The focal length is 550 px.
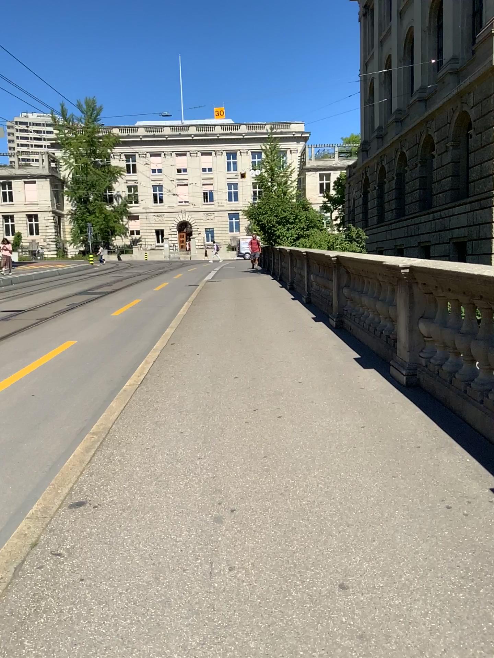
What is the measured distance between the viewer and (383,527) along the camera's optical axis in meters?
2.52

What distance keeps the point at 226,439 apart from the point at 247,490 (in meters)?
0.67

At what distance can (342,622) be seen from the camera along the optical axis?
1.94m

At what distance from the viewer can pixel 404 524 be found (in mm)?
2527

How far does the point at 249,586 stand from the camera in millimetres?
2170

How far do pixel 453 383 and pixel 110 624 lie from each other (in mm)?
2881

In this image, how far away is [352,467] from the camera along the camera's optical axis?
315 cm

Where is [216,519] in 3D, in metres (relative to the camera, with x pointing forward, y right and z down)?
(2.70, -0.16, 0.95)

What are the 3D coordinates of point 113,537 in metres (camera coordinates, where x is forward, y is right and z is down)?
(2.59, -0.64, 0.99)

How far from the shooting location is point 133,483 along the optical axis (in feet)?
10.2

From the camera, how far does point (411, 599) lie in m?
2.03

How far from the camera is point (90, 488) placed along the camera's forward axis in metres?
3.07

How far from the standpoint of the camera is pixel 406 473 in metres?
3.04

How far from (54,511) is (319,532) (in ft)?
4.55

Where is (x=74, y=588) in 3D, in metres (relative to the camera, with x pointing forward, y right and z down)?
(2.23, -0.70, 1.06)
